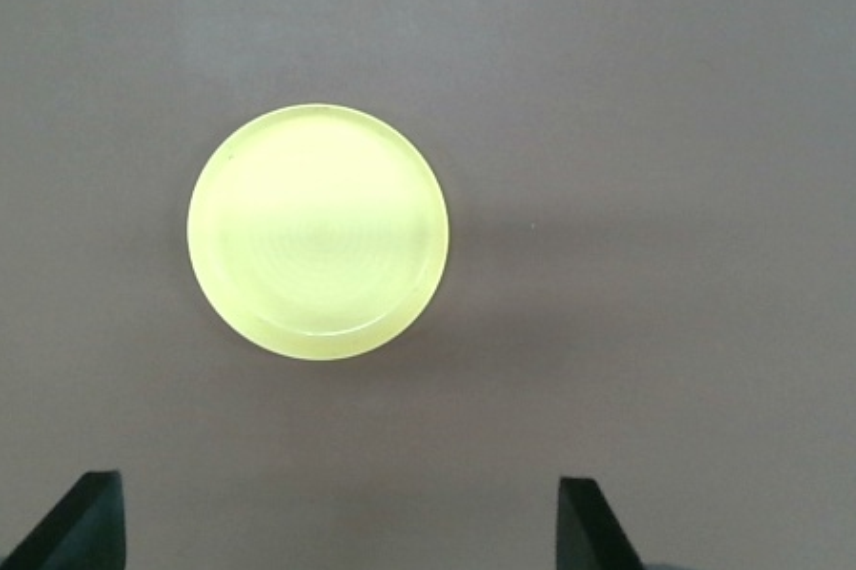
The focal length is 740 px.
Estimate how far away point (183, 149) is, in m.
0.531
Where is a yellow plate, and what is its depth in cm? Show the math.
Position in the image: (317, 212)
Edges: (187, 232), (447, 232)
Apparent span = 447 - 187 = 260 px
Physical span: about 18.7 cm
Distance = focal length * physical span / apparent span = 740 * 18.7 / 260 = 53.2 cm
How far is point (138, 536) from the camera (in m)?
0.578
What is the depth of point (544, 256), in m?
0.548
